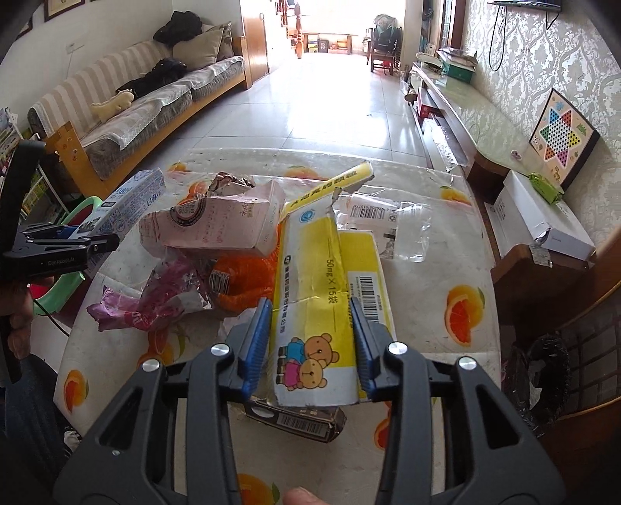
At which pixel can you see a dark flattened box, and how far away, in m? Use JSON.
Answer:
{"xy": [303, 422], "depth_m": 0.129}

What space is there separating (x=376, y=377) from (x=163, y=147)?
1788mm

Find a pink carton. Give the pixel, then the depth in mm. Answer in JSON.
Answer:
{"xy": [217, 222], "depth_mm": 182}

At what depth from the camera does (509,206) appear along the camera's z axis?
1.537ft

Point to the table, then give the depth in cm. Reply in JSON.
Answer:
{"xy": [446, 272], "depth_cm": 24.1}

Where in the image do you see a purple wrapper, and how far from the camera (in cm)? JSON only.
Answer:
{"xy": [155, 295], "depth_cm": 18.9}

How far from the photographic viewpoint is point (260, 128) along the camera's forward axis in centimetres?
137.4

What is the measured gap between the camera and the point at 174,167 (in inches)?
15.26

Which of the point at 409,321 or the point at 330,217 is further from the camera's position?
the point at 409,321

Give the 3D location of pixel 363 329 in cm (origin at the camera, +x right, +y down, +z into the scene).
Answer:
(2.1, 3.4, 8.8)

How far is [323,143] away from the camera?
4.066 feet

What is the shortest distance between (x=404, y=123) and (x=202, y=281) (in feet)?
5.580

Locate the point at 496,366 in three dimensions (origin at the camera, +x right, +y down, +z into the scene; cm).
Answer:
(19.9, 13.0, 16.8)

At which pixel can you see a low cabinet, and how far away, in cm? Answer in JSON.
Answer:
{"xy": [466, 109], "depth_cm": 72.1}

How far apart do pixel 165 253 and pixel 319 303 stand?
0.549ft

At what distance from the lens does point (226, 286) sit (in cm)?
18.7

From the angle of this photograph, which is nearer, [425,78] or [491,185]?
[491,185]

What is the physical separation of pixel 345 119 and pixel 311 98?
519mm

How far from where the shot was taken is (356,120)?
143.4 centimetres

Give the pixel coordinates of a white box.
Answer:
[543,218]

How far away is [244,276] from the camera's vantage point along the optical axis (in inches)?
7.53

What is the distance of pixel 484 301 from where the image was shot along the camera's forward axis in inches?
8.41

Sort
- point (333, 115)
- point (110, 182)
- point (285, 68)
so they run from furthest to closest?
point (285, 68) → point (333, 115) → point (110, 182)
